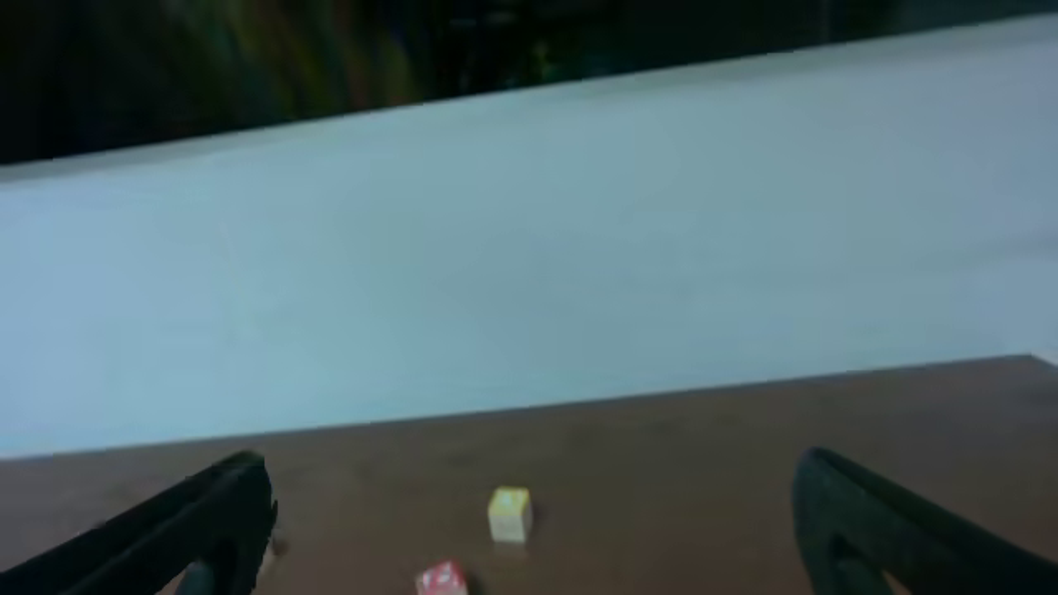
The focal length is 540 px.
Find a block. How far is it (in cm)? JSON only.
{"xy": [508, 506], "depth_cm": 45.1}
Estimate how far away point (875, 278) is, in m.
0.62
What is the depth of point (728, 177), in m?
0.60
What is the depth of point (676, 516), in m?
0.46
